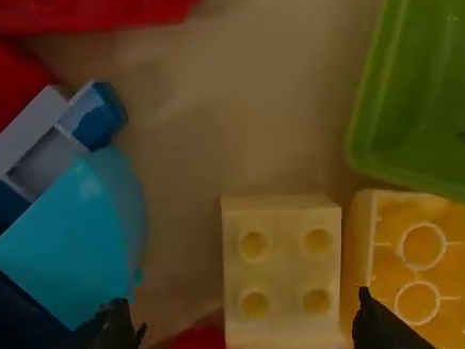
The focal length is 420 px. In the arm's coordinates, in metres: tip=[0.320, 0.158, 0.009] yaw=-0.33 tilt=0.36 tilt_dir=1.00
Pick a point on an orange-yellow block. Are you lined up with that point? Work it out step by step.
Orange-yellow block: at (419, 269)
Going straight down, the gripper lands at: (235, 290)
Gap right in the picture ≈ 0.051 m
Gap up in the picture ≈ 0.005 m
Picture right, in the arm's axes = (cos(yaw), sin(yaw)) = (cos(-0.33), sin(-0.33)) = (0.946, -0.324)
Picture up, in the arm's axes = (-sin(yaw), cos(yaw)) = (0.324, 0.946)
Move = gap right × picture right + gap up × picture up = 0.051 × (0.946, -0.324) + 0.005 × (0.324, 0.946) = (0.050, -0.012) m
New position = tip + move = (0.320, 0.158) + (0.050, -0.012) = (0.370, 0.146) m
Distance to move = √(0.050² + (-0.012)²) = 0.051 m
Lined up (within 0.02 m)? 0.051 ≥ 0.02, so no
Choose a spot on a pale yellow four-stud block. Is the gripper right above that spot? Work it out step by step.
Pale yellow four-stud block: at (281, 269)
Going straight down, the gripper lands at: (235, 290)
Gap right in the picture ≈ 0.013 m
Gap up in the picture ≈ 0.005 m
Picture right, in the arm's axes = (cos(yaw), sin(yaw)) = (cos(-0.33), sin(-0.33)) = (0.946, -0.324)
Picture up, in the arm's axes = (-sin(yaw), cos(yaw)) = (0.324, 0.946)
Move = gap right × picture right + gap up × picture up = 0.013 × (0.946, -0.324) + 0.005 × (0.324, 0.946) = (0.014, 0.001) m
New position = tip + move = (0.320, 0.158) + (0.014, 0.001) = (0.334, 0.159) m
Distance to move = √(0.014² + 0.001²) = 0.014 m
Lined up (within 0.02 m)? 0.014 < 0.02, so yes
